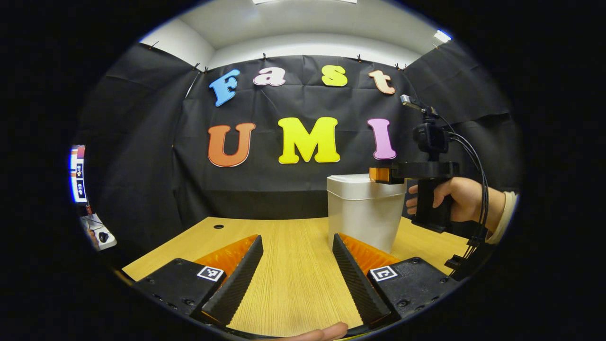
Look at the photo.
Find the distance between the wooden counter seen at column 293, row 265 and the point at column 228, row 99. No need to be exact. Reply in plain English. The straight-line distance between the wooden counter seen at column 293, row 265 and the point at column 228, row 99 is 103 centimeters.
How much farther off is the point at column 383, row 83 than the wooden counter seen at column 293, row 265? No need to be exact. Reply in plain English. Seen from the camera, the point at column 383, row 83 lies further off than the wooden counter seen at column 293, row 265 by about 45 centimeters.
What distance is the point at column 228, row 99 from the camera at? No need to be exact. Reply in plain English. The distance between the lens and the point at column 228, row 99 is 78 centimeters.
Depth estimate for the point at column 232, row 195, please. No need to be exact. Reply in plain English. Looking through the camera, the point at column 232, row 195 is about 74 centimeters away.
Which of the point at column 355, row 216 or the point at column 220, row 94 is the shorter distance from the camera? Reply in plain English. Of the point at column 220, row 94 and the point at column 355, row 216, the one nearer the lens is the point at column 355, row 216.
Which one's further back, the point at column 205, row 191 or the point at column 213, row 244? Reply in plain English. Seen from the camera, of the point at column 205, row 191 and the point at column 213, row 244 the further one is the point at column 205, row 191.
